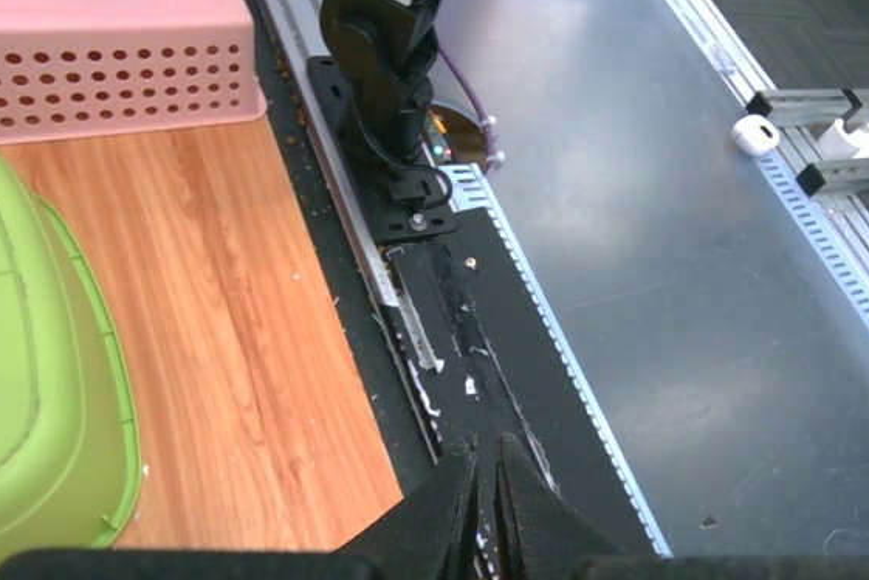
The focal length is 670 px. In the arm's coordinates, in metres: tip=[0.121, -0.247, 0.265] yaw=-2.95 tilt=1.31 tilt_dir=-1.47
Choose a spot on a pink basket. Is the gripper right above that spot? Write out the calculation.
Pink basket: pixel (3, 42)
Where the gripper would land: (341, 576)
Error right in the image ≈ -0.225 m
Error up in the image ≈ 0.269 m
Image right, in the arm's axes = (cos(yaw), sin(yaw)) = (cos(-2.95), sin(-2.95)) = (-0.982, -0.190)
Image up, in the arm's axes = (-sin(yaw), cos(yaw)) = (0.190, -0.982)
Move = error right · image right + error up · image up = -0.225 · (-0.982, -0.190) + 0.269 · (0.190, -0.982) = (0.272, -0.221) m
New position = tip + move = (0.121, -0.247) + (0.272, -0.221) = (0.393, -0.468) m
Distance to move = √(0.272² + (-0.221)²) = 0.350 m
Lined up (within 0.02 m)? 0.350 ≥ 0.02, so no
